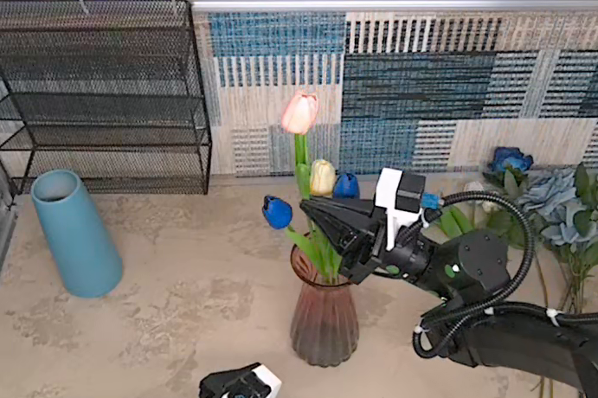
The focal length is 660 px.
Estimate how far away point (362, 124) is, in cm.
120.3
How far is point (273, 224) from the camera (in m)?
0.817
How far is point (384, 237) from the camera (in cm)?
72.8
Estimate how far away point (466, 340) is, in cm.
72.0
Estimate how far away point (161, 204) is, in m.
1.205
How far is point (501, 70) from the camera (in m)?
1.124
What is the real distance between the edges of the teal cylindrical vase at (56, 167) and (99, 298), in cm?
23.9
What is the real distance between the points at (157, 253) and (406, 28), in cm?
55.9
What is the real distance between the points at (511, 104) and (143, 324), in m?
0.749
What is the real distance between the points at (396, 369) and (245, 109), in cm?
52.3
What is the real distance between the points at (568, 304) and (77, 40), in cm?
89.2
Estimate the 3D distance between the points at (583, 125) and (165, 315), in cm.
82.6
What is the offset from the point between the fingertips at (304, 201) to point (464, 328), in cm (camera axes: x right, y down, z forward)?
17.4, 14.1, -3.5
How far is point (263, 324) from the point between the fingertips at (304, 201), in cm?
33.4
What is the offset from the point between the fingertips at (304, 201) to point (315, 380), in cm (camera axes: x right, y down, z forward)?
1.9, 25.2, 22.4
